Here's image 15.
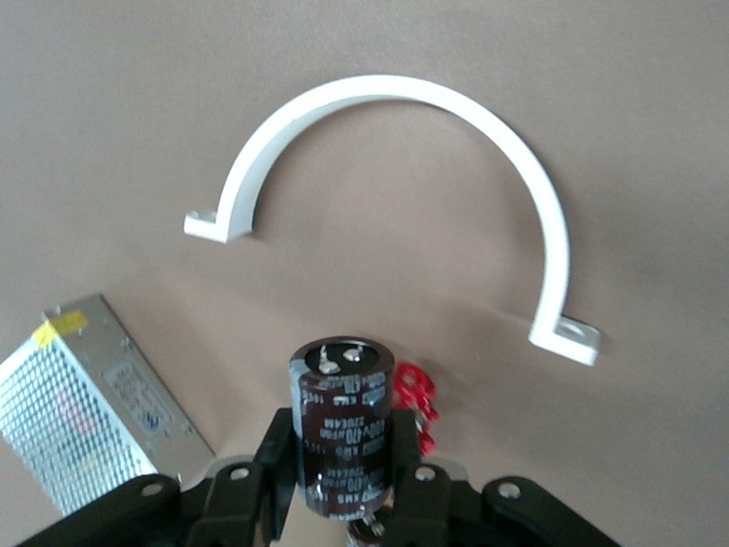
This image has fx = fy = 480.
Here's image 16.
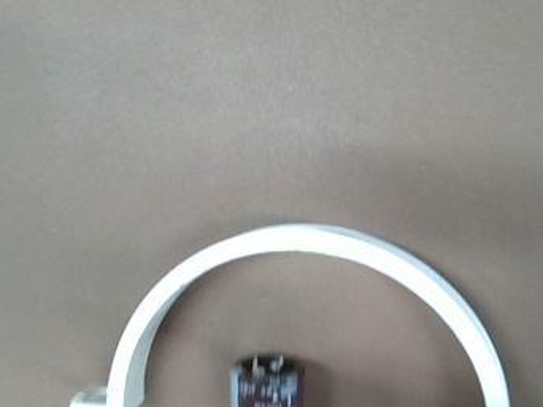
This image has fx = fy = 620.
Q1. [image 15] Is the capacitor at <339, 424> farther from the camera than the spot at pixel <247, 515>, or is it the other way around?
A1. the capacitor at <339, 424>

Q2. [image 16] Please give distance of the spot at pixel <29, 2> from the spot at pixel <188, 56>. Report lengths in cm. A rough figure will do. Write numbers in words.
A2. seven centimetres

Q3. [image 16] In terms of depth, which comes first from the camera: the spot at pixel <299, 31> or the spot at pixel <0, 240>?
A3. the spot at pixel <299, 31>

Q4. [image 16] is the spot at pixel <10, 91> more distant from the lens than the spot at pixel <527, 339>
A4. yes

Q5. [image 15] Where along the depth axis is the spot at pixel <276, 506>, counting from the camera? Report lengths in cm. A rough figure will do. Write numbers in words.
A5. thirteen centimetres

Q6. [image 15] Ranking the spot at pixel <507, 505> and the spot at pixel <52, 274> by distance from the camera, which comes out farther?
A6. the spot at pixel <52, 274>

